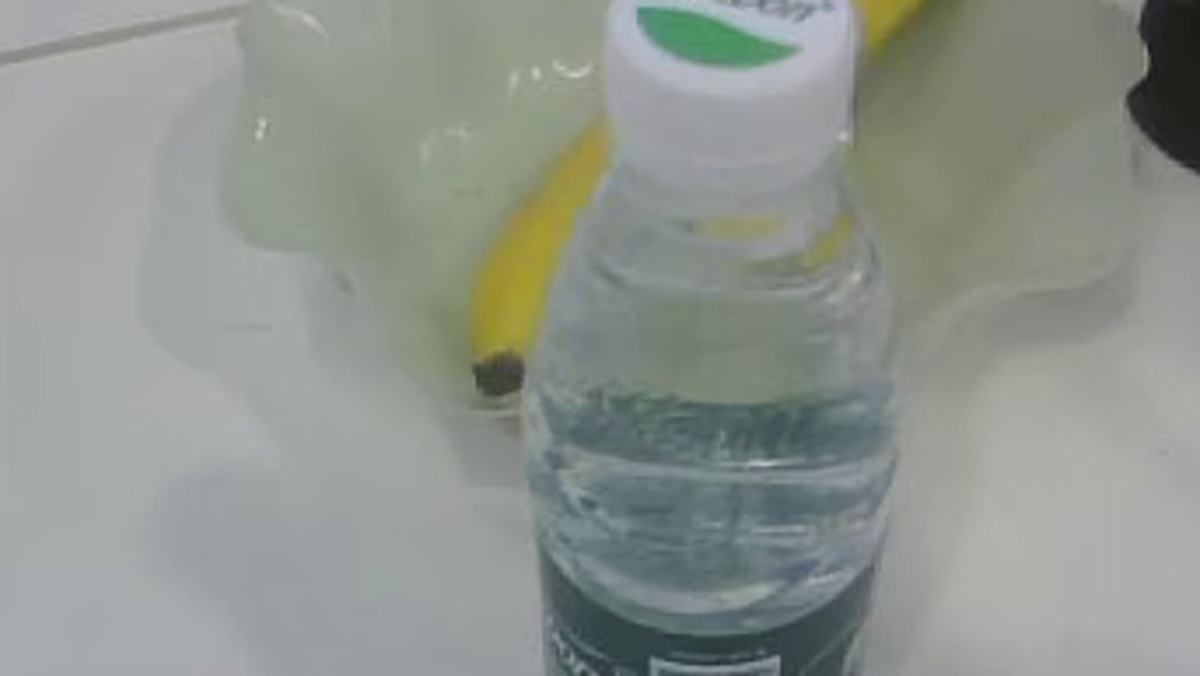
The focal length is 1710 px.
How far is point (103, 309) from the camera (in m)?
0.432
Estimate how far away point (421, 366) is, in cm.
36.1
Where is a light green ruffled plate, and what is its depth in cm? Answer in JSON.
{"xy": [421, 54], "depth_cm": 45.4}
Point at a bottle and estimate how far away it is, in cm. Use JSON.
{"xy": [708, 380], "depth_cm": 24.0}
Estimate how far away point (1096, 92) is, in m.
0.399
